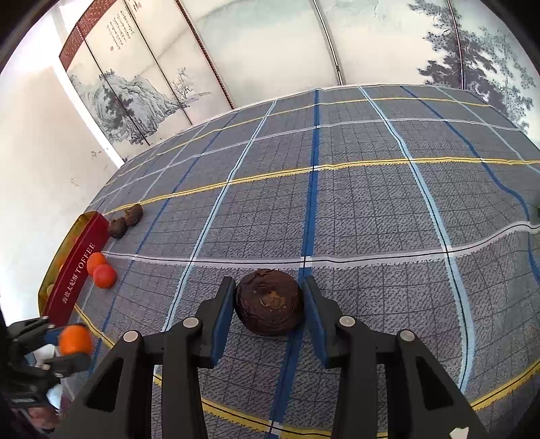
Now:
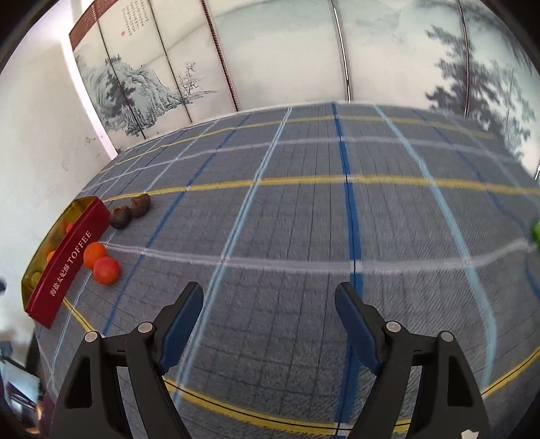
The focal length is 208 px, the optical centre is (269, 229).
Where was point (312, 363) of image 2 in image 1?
[252, 358]
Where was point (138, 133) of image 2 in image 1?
[142, 141]
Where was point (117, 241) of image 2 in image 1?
[115, 249]
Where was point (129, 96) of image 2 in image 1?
[128, 107]
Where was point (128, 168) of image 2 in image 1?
[128, 178]
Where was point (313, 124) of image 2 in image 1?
[292, 115]
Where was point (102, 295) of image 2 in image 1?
[103, 298]
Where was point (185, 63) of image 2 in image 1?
[176, 69]
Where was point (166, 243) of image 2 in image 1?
[151, 248]
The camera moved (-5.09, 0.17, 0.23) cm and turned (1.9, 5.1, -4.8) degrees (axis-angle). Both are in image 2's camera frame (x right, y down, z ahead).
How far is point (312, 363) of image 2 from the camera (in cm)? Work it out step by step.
In image 1: (252, 358)
Lens distortion: too large to triangulate
Depth ≈ 10.1 cm
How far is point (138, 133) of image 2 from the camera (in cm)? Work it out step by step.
In image 1: (142, 141)
Lens distortion: too large to triangulate
Depth ≈ 126.4 cm
